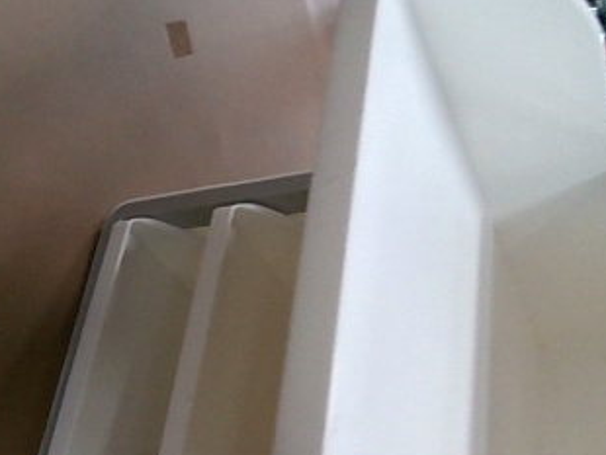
Where along the depth axis is the spot at pixel (382, 184), counting from the camera? Use cm. Just the number.
27.0
How far off is the spot at pixel (595, 225) from whoever took this picture? Use cm. Just the number.
34.0
Tell me the distance between the spot at pixel (382, 184) and the spot at pixel (595, 225). Use cm. Just the number.
12.1
